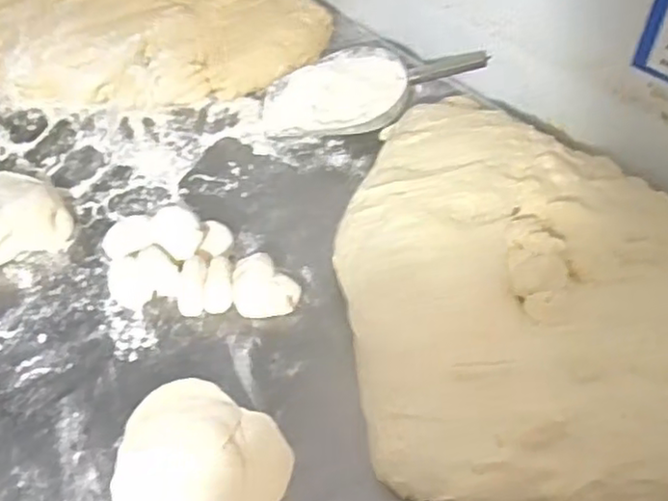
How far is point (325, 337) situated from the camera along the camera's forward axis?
72.4cm

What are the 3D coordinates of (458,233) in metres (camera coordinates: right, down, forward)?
(0.130, -0.018, 0.680)

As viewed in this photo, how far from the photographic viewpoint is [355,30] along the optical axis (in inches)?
40.42

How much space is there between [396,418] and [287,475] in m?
0.13

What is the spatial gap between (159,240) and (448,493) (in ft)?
1.40

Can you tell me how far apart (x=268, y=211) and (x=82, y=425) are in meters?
0.33

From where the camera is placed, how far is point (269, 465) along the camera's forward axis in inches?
25.59

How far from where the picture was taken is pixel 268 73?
0.98 meters

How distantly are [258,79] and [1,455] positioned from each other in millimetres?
591

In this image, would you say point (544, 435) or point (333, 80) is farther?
point (333, 80)

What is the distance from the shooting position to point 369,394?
0.65 m

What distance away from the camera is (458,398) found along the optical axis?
59.2cm

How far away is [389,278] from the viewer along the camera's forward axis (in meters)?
0.68

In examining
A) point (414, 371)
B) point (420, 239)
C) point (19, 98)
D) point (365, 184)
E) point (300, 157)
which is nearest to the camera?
point (414, 371)

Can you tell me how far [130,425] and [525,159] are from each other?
0.52 metres

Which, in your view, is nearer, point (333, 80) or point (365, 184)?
point (365, 184)

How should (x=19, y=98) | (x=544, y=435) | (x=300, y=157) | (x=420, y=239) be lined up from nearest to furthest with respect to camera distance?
(x=544, y=435)
(x=420, y=239)
(x=300, y=157)
(x=19, y=98)

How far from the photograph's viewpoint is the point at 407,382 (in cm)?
62.2

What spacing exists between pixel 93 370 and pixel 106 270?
5.04 inches

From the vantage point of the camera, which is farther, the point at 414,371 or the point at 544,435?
the point at 414,371

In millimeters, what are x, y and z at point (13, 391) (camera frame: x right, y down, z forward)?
(-341, 151, 718)

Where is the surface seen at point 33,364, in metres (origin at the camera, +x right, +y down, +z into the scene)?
(-0.329, 0.125, 0.736)

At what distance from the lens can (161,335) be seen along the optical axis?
740 mm
